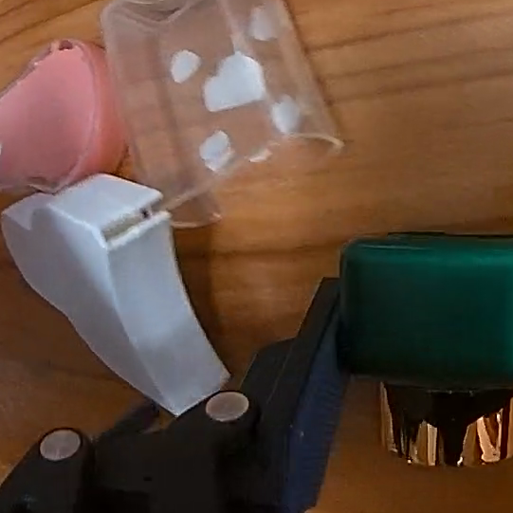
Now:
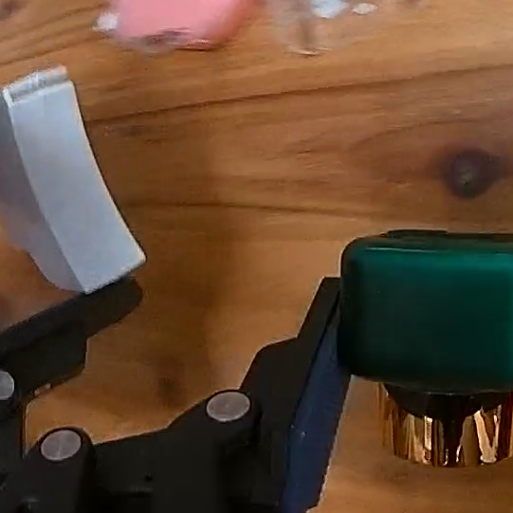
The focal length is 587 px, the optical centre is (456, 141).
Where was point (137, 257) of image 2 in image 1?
out of view
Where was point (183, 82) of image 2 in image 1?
hidden
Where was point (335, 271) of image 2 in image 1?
hidden
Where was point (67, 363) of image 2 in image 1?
moved
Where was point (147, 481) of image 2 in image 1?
on the gripper
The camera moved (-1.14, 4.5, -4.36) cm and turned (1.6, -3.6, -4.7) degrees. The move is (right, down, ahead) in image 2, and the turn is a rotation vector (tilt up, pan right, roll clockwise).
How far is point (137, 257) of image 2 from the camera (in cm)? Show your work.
Match in image 1: out of view, so can't triangulate
Depth ≈ 12.5 cm
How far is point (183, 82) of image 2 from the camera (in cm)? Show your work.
Match in image 1: hidden, so can't triangulate
Depth ≈ 20.6 cm
